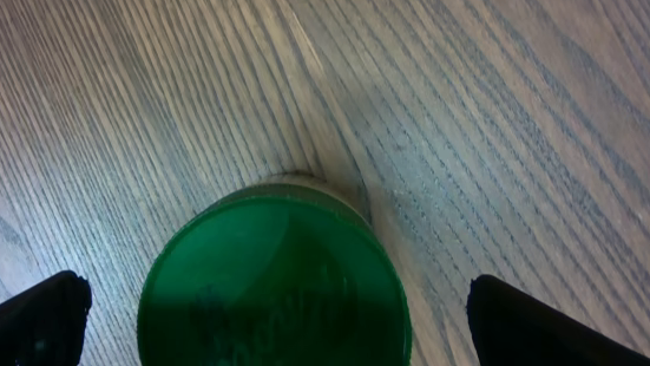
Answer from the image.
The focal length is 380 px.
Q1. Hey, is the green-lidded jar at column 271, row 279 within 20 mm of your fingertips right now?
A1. Yes

